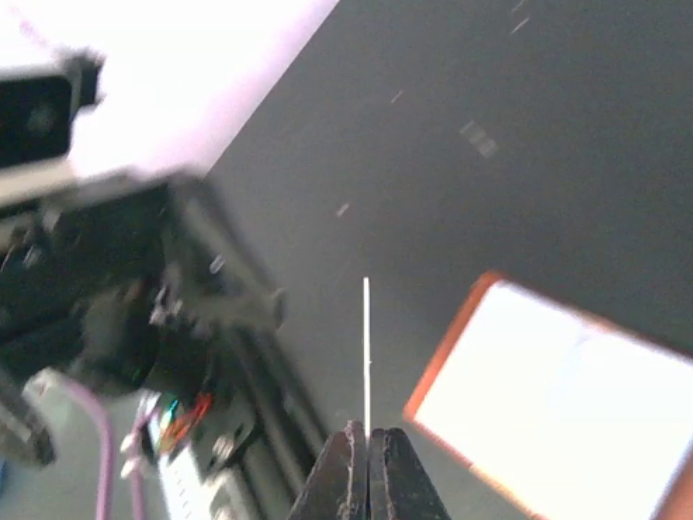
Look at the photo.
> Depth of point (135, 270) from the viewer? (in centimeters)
25.4 cm
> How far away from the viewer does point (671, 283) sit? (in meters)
0.276 m
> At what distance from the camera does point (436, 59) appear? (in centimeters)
47.3 cm
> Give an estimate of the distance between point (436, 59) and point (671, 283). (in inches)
11.2 in
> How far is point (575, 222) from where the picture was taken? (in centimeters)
32.5 cm
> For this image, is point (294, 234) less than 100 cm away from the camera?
Yes
